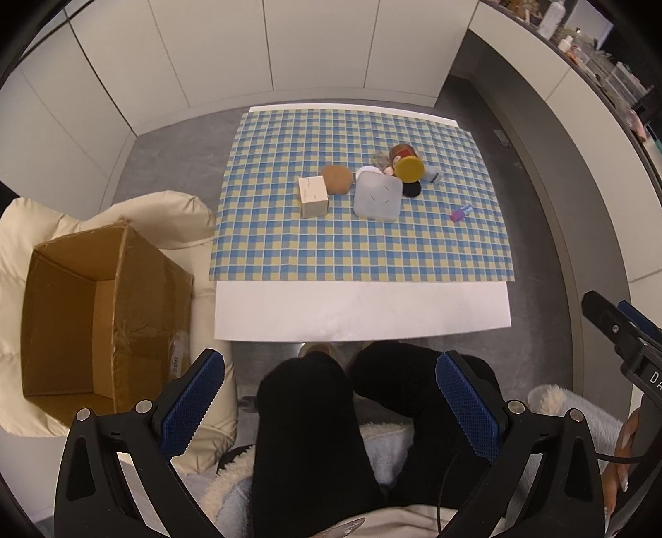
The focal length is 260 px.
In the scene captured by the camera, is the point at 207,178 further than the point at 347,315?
Yes

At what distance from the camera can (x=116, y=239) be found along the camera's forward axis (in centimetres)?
26.2

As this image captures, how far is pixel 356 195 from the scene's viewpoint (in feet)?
1.372

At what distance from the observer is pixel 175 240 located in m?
0.434

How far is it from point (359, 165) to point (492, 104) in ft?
5.499

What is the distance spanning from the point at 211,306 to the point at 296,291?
0.581ft

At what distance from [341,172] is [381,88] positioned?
105.4 centimetres

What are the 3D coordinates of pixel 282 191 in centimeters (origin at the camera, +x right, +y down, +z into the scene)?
(-8.7, -16.5, 44.4)

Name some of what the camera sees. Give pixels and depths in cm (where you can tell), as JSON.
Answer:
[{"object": "cream cushion", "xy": [166, 219], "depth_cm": 38.0}, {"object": "checked cloth", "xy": [360, 248], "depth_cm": 42.4}, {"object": "white table", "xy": [360, 306], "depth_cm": 40.1}, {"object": "clear tub", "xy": [377, 201]}, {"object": "yellow-lidded jar", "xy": [408, 166], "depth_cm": 41.0}, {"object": "small box", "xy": [313, 202], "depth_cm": 38.6}]

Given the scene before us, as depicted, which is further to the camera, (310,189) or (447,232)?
(447,232)

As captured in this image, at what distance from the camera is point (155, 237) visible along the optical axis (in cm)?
41.2

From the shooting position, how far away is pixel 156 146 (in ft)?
3.314

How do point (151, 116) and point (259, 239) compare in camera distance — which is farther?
point (151, 116)

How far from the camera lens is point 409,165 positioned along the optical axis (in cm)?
40.8

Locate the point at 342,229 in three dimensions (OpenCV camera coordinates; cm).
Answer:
(2.2, -8.9, 43.1)

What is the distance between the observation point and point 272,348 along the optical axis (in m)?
0.824

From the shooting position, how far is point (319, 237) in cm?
42.5

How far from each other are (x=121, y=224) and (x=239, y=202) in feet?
0.763
